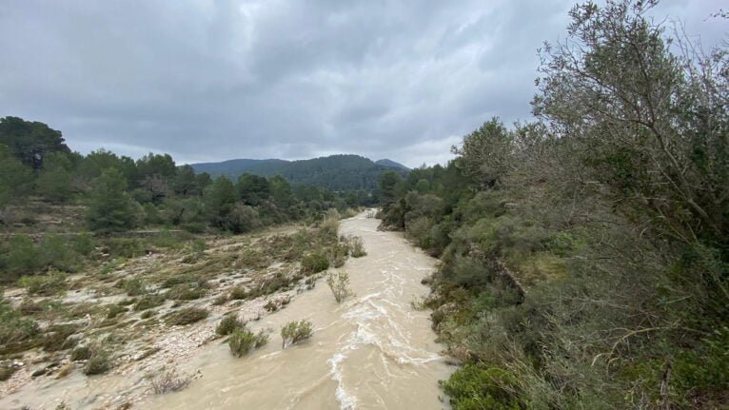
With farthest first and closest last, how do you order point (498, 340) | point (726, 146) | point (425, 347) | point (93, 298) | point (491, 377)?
point (93, 298) > point (425, 347) > point (498, 340) > point (491, 377) > point (726, 146)

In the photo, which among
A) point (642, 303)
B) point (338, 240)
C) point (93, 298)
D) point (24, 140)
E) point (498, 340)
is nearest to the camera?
point (642, 303)

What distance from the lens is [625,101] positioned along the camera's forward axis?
9.14 ft

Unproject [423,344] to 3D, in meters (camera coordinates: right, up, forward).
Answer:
(1.28, -3.06, 6.25)

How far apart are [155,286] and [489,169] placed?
44.7 ft

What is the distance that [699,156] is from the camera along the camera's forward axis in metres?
2.66

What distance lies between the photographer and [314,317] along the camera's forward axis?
26.6ft

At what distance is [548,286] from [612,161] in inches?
109

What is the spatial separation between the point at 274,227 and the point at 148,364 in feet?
117

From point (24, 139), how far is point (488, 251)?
57.9 meters

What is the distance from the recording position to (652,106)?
266 centimetres

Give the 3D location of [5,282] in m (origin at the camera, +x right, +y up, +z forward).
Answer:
(-16.85, -3.62, 13.40)

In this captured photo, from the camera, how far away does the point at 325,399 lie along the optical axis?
454cm

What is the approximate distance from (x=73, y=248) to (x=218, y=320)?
17130 millimetres

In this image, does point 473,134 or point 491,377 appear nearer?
point 491,377

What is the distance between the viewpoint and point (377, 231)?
29.9 meters

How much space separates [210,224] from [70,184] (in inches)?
575

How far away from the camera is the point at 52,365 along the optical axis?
19.2 ft

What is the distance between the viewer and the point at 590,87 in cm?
314

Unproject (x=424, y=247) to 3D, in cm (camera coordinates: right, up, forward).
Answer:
(390, -276, 1844)

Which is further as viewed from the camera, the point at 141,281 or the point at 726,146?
the point at 141,281

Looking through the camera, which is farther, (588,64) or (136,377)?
(136,377)

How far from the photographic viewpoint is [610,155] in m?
2.94
